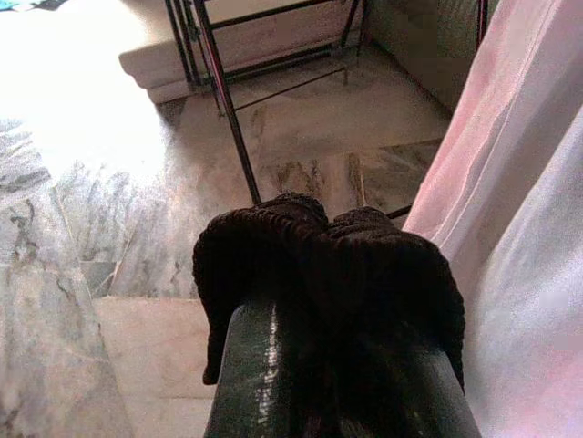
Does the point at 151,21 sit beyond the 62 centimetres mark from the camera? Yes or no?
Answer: yes
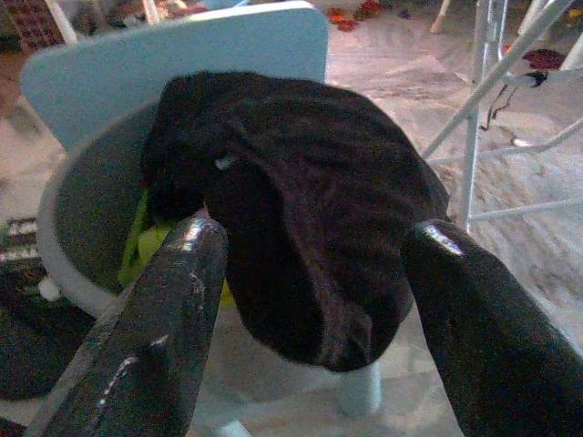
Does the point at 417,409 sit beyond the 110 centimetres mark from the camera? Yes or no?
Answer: no
